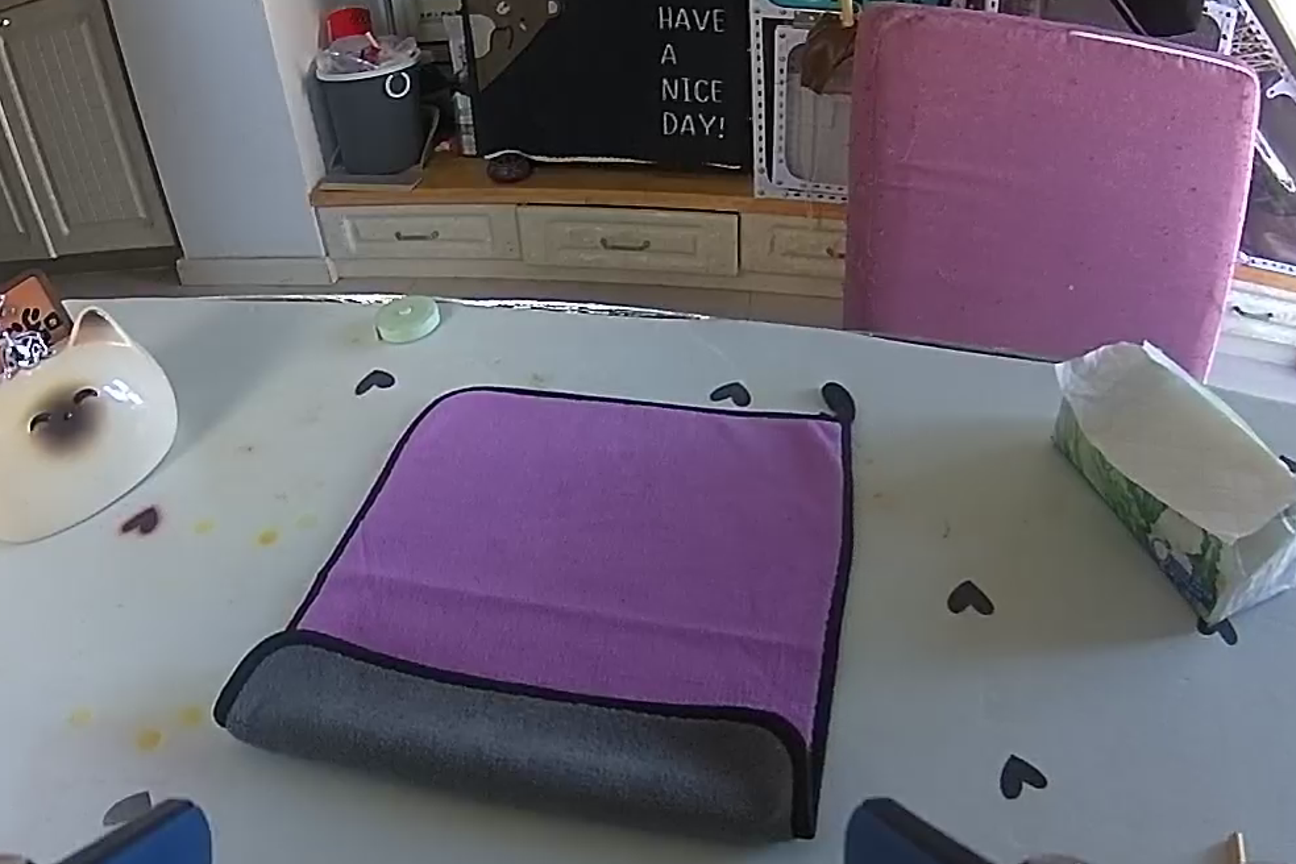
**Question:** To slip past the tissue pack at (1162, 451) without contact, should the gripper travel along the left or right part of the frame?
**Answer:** Left.

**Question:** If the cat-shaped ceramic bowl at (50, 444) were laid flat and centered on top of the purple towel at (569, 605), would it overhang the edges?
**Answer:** No.

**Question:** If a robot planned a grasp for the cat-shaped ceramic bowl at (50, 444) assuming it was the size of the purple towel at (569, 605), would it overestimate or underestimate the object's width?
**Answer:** Overestimate.

